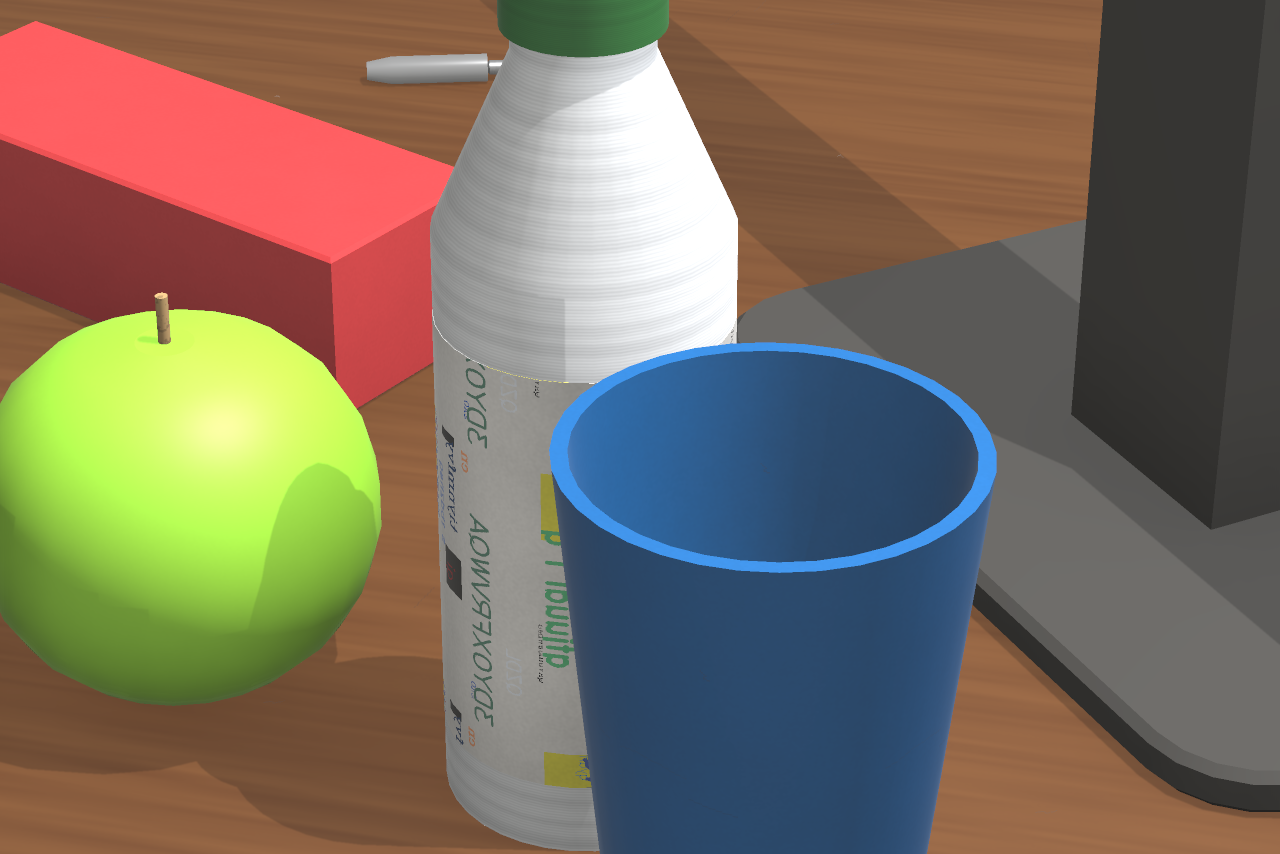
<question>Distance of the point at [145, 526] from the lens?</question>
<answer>Approximately 65.4 centimeters</answer>
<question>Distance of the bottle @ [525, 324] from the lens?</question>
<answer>Approximately 60.3 centimeters</answer>
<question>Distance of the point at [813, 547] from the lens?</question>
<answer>Approximately 61.2 centimeters</answer>
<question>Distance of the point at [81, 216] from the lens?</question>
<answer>Approximately 82.5 centimeters</answer>
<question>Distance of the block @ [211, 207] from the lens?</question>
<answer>Approximately 79.9 centimeters</answer>
